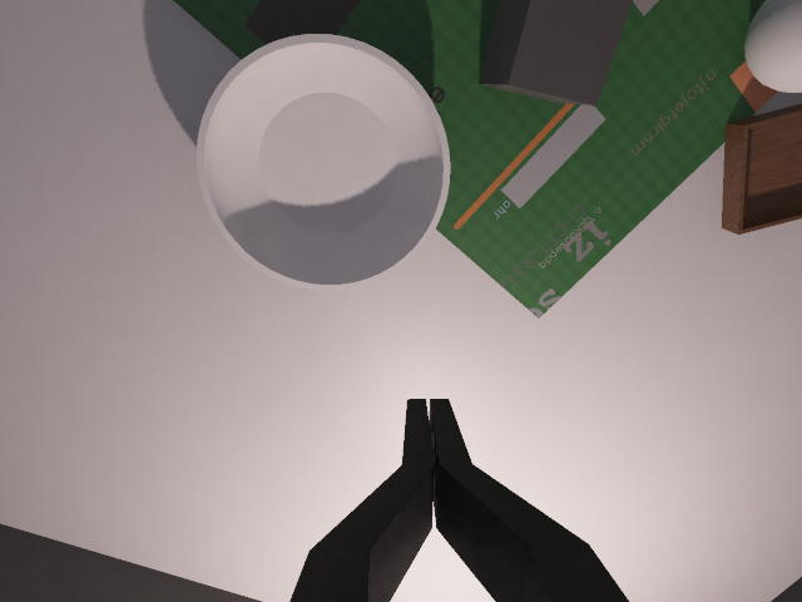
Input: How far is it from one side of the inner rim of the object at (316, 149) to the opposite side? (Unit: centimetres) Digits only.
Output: 14.3
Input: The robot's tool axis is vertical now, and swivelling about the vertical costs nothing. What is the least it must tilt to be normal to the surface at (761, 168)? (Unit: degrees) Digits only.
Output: 0
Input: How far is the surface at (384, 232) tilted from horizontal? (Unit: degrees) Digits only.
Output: 36
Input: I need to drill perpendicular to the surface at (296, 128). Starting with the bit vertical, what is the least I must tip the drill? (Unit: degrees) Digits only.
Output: 0
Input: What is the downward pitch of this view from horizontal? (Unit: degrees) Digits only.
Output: 65
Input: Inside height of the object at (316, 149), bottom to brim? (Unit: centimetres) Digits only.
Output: 3.3
